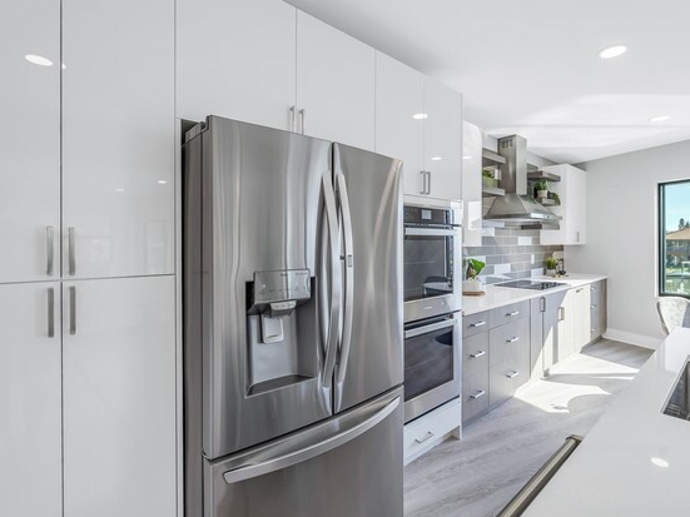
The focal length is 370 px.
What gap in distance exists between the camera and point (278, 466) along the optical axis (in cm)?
129

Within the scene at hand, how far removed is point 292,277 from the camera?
134 cm

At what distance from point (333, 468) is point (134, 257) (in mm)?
1057

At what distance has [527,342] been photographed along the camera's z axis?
10.6 ft

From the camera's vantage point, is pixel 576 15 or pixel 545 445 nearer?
pixel 576 15

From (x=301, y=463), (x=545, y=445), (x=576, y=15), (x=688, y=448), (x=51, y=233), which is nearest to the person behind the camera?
(x=688, y=448)

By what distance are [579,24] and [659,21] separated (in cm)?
41

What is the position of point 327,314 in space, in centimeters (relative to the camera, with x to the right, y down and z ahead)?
(-6, 21, 143)

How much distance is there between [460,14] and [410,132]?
0.62 m

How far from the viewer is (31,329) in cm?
110

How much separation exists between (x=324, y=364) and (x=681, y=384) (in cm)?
133

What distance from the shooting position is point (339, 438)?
4.69 feet

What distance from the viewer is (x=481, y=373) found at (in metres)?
2.70

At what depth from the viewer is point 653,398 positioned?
1.06 metres

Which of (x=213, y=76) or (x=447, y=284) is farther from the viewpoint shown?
(x=447, y=284)

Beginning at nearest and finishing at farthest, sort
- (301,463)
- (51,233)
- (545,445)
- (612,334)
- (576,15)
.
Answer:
(51,233)
(301,463)
(576,15)
(545,445)
(612,334)

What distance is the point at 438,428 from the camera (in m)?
2.30

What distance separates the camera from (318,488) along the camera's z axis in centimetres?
141

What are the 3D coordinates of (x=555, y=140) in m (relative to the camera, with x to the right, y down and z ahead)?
(2.39, -1.33, 4.11)

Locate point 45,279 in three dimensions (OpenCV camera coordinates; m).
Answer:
(-0.85, 0.06, 1.12)

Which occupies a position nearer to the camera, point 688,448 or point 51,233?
point 688,448

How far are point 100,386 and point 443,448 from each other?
202 cm

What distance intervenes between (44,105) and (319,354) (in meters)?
1.14
